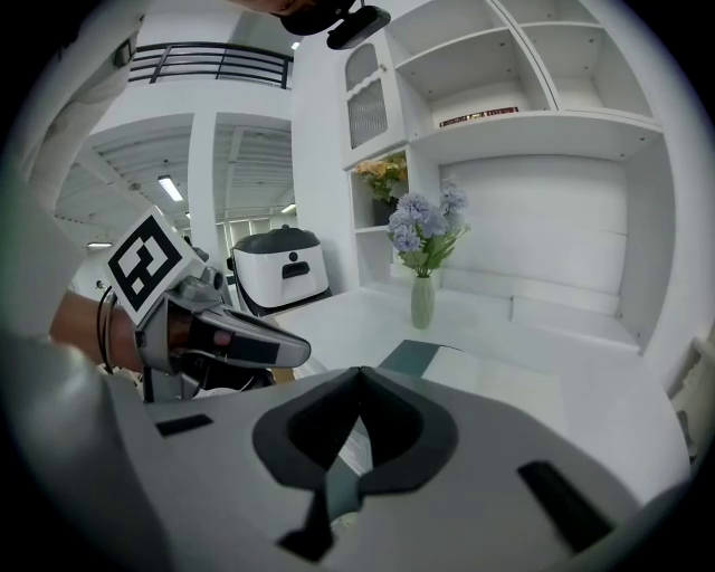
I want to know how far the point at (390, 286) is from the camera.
Around 74.0cm
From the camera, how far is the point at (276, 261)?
Around 84.6cm
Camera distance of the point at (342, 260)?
Around 118.9cm
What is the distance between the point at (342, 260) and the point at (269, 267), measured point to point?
Around 51.1cm
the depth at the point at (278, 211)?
Around 441.6cm
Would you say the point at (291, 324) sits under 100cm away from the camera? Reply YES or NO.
YES
